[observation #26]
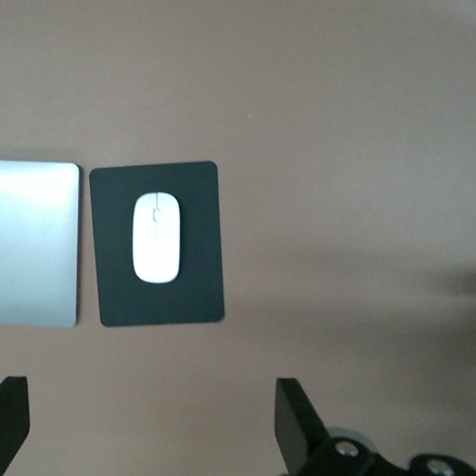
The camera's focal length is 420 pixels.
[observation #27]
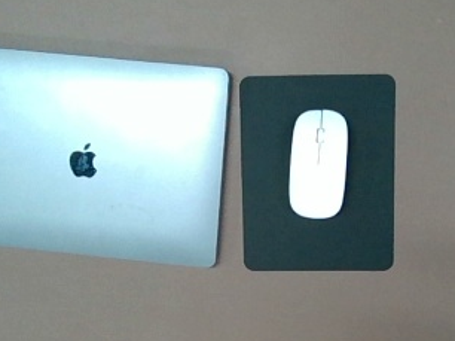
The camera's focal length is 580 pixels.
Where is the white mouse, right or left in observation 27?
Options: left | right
right
